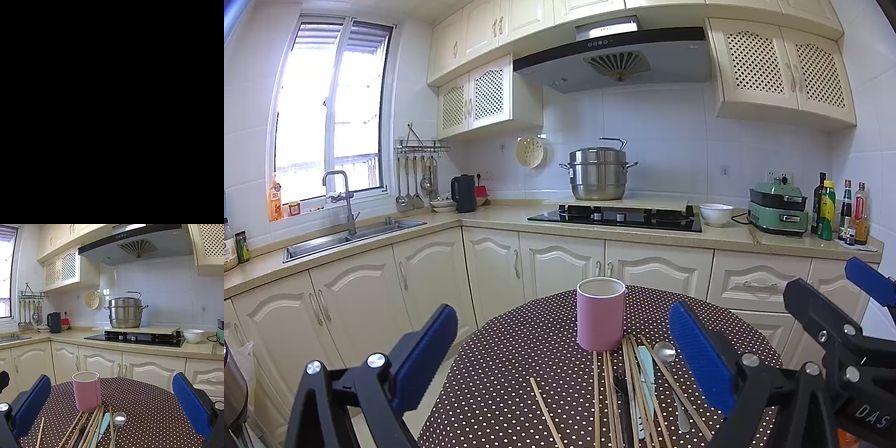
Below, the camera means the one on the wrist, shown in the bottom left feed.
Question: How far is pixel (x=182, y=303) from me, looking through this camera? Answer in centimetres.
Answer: The depth is 122.2 cm.

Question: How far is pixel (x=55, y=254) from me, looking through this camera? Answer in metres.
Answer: It's 1.592 m away.

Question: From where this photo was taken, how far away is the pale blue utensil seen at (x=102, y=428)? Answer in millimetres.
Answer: About 330 mm.

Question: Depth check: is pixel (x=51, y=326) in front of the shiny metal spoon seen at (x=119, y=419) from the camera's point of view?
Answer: No.

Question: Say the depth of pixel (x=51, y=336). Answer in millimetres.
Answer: 1458 mm or so.

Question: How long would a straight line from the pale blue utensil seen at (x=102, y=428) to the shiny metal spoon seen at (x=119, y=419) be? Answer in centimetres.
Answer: That's roughly 6.0 cm.

